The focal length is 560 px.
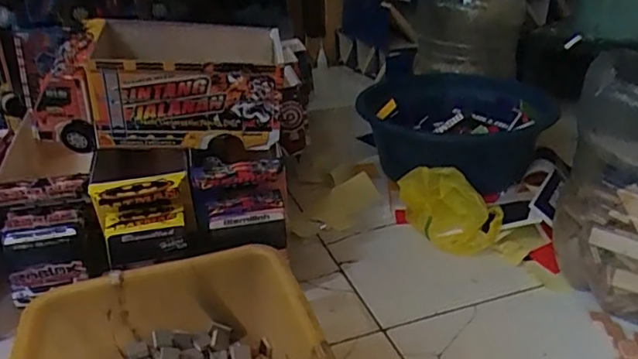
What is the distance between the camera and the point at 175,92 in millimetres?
701

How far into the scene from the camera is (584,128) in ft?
2.19

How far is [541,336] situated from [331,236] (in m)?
0.34

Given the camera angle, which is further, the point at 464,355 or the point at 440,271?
the point at 440,271

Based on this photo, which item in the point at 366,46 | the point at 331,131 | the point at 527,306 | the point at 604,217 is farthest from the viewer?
the point at 366,46

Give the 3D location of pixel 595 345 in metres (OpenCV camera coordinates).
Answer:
(0.316, 0.190, 0.640)

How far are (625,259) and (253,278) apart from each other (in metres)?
0.42

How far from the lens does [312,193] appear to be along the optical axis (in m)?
0.98

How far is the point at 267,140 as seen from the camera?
786 millimetres

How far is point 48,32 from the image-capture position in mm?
1125

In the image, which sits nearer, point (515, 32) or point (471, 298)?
point (471, 298)

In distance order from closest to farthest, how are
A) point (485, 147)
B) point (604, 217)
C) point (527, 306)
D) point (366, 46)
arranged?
point (604, 217) < point (527, 306) < point (485, 147) < point (366, 46)

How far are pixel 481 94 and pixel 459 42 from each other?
0.833ft

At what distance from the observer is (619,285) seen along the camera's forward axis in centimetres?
63.9

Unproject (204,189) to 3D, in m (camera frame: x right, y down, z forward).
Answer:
(-0.147, 0.012, 0.716)

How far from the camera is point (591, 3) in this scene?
113.1 cm

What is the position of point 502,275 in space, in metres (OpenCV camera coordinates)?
(0.251, 0.131, 0.767)

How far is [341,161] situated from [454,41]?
437 mm

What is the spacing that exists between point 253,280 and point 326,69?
121.4 centimetres

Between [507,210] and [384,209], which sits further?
[384,209]

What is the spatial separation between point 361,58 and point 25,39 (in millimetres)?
873

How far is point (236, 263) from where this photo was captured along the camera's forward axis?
0.64 metres

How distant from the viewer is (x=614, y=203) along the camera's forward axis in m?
0.63
